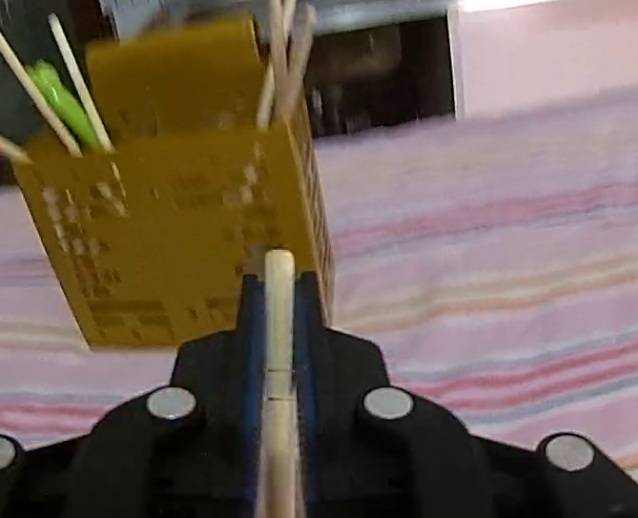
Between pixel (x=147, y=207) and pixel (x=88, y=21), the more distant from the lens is pixel (x=88, y=21).
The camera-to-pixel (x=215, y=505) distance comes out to 2.8 inches.
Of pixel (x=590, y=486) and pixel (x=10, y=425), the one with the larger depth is pixel (x=10, y=425).
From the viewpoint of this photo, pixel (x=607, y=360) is 10.4 inches away.
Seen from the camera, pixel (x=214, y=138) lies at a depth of 10.2 inches.
